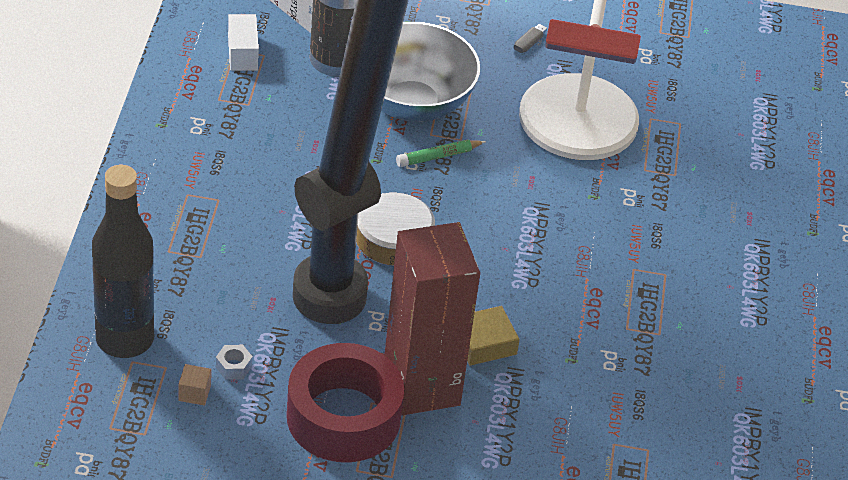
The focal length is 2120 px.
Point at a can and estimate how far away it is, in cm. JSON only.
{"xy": [387, 224], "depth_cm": 228.1}
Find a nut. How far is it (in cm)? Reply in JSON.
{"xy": [234, 368], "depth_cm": 214.7}
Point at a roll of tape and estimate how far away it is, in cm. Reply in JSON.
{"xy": [337, 429], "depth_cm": 206.3}
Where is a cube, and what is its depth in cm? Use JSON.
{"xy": [194, 384], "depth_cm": 211.5}
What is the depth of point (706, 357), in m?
2.234
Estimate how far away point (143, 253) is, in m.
2.074
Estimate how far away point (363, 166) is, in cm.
207.7
